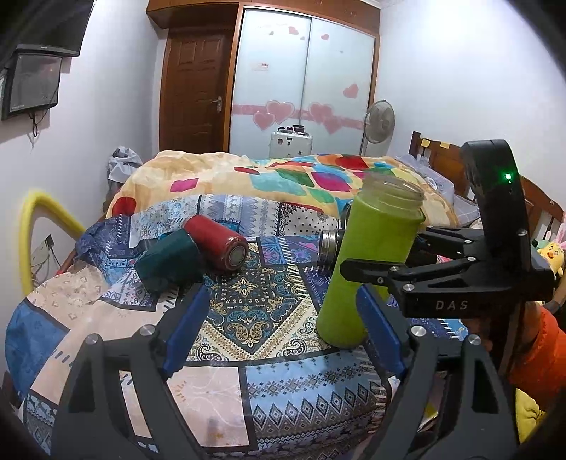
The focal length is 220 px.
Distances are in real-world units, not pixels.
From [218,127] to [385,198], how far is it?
8.896ft

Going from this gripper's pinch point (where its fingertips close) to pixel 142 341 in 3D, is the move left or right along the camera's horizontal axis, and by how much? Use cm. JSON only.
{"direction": "left", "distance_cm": 5.2}

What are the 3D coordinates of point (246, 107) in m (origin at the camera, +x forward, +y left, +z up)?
(1.874, 0.367, 1.175)

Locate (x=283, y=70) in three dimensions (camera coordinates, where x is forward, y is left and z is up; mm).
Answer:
(1737, 0, 1552)

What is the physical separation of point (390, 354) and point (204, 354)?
0.191 meters

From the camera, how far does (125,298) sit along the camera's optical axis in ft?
0.746

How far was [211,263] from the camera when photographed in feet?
0.993

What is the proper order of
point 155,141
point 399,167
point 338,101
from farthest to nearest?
point 155,141
point 338,101
point 399,167

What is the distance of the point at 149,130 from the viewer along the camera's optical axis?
2.084 meters

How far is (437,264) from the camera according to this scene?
11.6 centimetres

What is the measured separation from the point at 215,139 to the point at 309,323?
267.9 cm

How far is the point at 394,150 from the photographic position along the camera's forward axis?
1809 millimetres

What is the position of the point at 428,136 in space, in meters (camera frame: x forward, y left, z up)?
(1.354, -1.166, 0.739)

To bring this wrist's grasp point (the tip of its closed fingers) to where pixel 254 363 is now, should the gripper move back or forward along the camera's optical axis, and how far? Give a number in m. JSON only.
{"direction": "forward", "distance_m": 0.057}

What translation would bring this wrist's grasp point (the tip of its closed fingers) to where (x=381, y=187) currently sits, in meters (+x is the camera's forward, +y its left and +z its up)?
(0.007, -0.067, 0.063)

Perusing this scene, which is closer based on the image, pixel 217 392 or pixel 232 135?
pixel 217 392

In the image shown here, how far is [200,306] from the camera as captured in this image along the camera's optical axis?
0.096 metres

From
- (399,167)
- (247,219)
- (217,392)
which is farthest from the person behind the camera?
(399,167)

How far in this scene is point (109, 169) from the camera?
1.302 meters

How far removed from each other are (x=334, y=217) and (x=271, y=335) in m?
0.522

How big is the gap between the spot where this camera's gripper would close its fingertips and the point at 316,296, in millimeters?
170

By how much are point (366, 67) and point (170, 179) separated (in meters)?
2.369

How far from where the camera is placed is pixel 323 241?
1.050 feet

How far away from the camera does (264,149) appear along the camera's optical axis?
2109mm

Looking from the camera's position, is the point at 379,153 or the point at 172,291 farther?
the point at 379,153

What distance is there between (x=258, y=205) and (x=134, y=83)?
2149 mm
